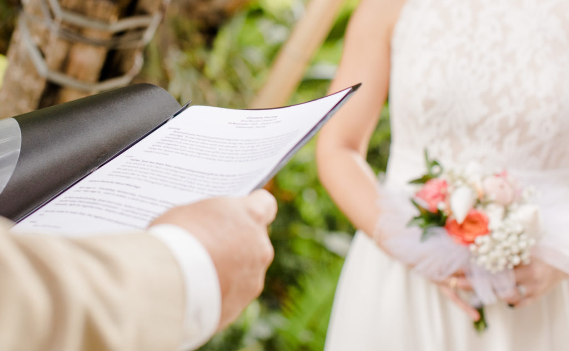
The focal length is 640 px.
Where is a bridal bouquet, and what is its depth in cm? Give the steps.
Position in the image: (477, 214)
Endpoints: (424, 176), (529, 254)
Apparent size = sqrt((529 - 424)^2 + (254 - 176)^2) = 131 px
True size ≈ 16.8 cm
Depth = focal length * true size / apparent size = 640 * 16.8 / 131 = 82.1 cm
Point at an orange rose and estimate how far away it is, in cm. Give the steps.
Position in the image: (468, 227)
Endpoints: (448, 233), (488, 221)
Apparent size = sqrt((488 - 448)^2 + (233 - 221)^2) = 42 px
True size ≈ 5.2 cm
Depth = focal length * true size / apparent size = 640 * 5.2 / 42 = 79.2 cm
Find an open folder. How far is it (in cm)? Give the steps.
Position in the image: (182, 165)
Endpoints: (14, 231), (358, 85)
Apparent size = sqrt((358 - 14)^2 + (231 - 85)^2) = 374 px
True size ≈ 33.1 cm
Depth = focal length * true size / apparent size = 640 * 33.1 / 374 = 56.6 cm
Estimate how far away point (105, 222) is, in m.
0.537
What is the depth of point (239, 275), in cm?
50.6
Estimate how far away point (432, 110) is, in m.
0.940
